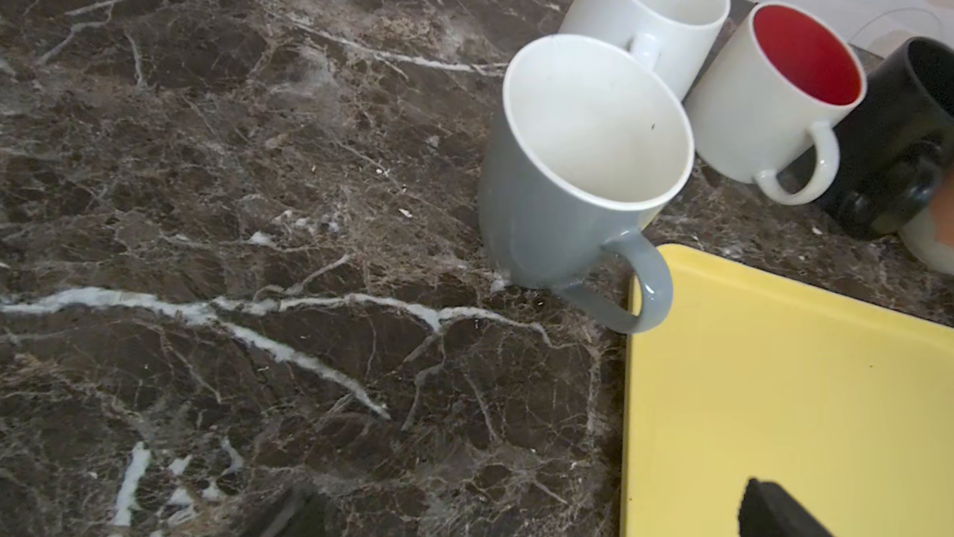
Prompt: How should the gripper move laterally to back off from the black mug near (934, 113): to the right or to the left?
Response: left

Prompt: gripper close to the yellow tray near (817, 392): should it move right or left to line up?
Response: right

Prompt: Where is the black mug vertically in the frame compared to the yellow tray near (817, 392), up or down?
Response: up

